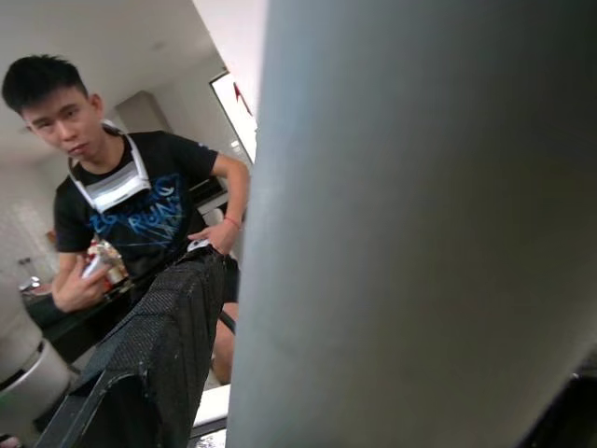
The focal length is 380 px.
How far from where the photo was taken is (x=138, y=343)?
0.066m

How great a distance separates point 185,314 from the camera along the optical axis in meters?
0.076

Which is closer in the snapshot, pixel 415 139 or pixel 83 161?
pixel 415 139

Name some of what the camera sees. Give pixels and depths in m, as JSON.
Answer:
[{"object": "person", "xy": [141, 224], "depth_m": 1.018}, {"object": "leg", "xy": [429, 224], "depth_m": 0.049}]

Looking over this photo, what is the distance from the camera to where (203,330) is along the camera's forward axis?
0.083 meters

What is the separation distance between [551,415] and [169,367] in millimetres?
65

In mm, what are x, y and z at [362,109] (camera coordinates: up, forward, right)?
(15, 53, 9)

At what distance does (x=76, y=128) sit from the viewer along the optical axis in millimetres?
884

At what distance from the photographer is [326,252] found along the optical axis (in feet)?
0.184

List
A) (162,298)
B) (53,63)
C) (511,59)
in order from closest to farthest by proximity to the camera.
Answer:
(511,59), (162,298), (53,63)

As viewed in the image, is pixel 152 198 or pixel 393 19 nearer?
pixel 393 19

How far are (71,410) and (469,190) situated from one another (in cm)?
6.7

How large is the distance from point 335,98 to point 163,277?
0.190 feet

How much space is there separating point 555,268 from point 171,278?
72mm

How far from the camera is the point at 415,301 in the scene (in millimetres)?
52

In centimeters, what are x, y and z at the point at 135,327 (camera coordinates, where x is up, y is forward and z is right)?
(-2.0, 7.0, -3.1)

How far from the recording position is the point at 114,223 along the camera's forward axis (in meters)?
1.007

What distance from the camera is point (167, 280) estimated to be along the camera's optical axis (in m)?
0.084
